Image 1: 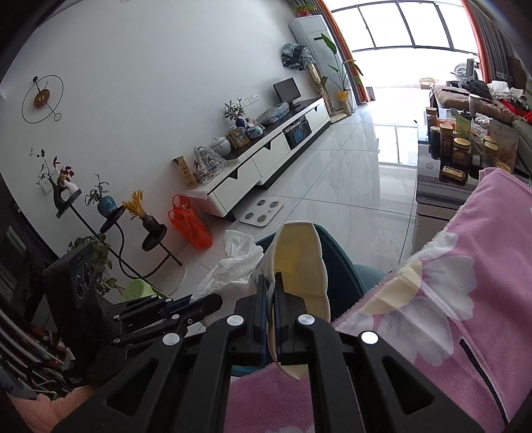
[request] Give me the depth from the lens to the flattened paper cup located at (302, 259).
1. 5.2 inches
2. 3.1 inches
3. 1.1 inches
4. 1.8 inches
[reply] 1.
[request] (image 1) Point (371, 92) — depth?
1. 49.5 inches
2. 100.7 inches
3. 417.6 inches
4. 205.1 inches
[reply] 2.
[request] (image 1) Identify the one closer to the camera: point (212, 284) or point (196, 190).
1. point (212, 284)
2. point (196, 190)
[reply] 1.
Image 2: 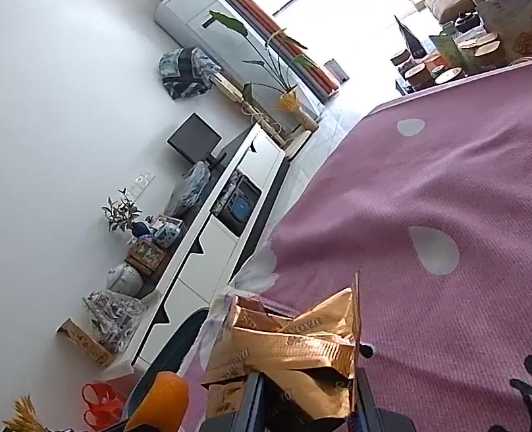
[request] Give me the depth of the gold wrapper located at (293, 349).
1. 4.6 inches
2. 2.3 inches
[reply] 1.
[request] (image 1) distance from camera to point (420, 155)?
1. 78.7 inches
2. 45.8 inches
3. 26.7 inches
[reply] 3.
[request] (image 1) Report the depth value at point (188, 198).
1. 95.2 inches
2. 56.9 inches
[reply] 2.
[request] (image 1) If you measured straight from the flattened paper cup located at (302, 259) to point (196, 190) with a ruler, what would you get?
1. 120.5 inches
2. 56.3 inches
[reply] 2.
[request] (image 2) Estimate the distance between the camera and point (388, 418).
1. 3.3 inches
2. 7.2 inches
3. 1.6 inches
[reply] 1.
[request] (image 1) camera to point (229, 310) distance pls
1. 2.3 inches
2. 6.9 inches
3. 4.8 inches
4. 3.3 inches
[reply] 2.
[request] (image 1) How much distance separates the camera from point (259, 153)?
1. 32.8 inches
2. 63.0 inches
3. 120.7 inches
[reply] 2.
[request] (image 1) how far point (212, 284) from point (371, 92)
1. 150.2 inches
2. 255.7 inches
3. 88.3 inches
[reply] 1.
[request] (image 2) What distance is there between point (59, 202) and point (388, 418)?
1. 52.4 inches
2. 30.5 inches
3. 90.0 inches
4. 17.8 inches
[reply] 3.
